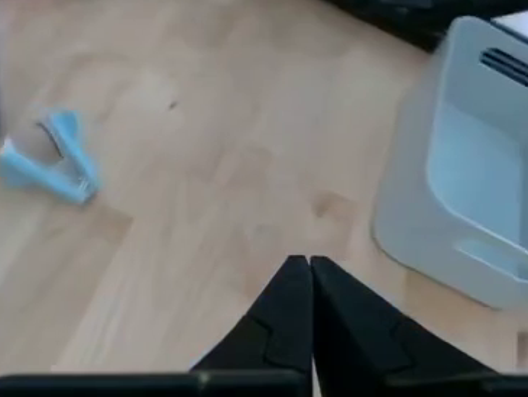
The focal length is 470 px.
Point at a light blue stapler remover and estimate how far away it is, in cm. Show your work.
Pixel: (64, 173)
Endpoints: (6, 181), (85, 151)
Size in pixels = sqrt((85 - 6)**2 + (181 - 151)**2) = 85 px
Actual size ~ 4.9 cm
Depth = focal length * actual size / size in pixels = 470 * 4.9 / 85 = 27.1 cm
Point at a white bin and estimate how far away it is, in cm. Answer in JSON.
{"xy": [479, 197], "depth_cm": 38.3}
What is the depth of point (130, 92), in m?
0.334
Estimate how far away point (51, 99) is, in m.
0.313
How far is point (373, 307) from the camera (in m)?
0.078
